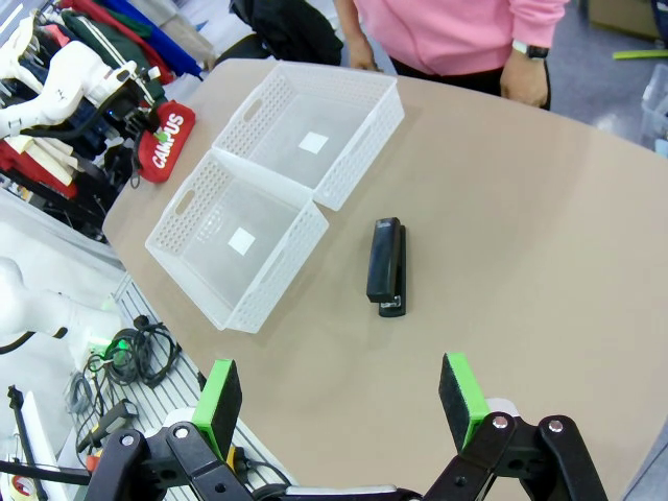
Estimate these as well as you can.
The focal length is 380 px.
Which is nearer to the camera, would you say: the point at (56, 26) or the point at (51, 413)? Should be the point at (56, 26).
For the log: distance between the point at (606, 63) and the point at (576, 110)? Around 41.3 cm, point to point.
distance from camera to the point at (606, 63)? 134.8 cm.
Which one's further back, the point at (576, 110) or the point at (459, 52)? The point at (576, 110) is further away.
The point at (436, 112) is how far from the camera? Its depth is about 53.9 cm.
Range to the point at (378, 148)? The camera is 55.0 cm from the point at (378, 148).
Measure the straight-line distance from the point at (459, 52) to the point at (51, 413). roughly 213.2 cm
